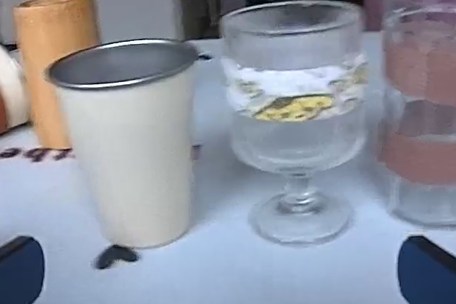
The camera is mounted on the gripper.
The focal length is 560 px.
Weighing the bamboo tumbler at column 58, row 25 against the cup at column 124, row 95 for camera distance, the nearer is the cup.
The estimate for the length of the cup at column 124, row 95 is 11.6 centimeters.
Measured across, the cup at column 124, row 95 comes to 6.3 centimeters.
